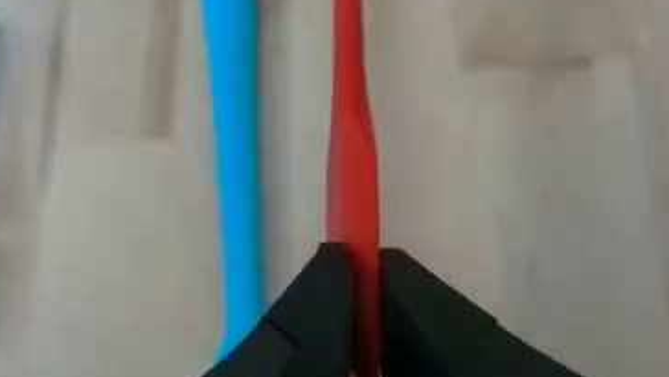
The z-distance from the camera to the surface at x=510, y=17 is 17.6 centimeters.
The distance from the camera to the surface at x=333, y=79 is 17.7 centimeters.
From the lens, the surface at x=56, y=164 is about 19.3 centimeters away.
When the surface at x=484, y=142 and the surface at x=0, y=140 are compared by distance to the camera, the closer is the surface at x=484, y=142.
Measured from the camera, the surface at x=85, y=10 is 20.6 centimeters away.
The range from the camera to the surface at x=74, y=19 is 20.6 centimeters.
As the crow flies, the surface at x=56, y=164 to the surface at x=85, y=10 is 5.7 centimeters.
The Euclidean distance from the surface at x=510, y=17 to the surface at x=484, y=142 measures 3.9 centimeters.
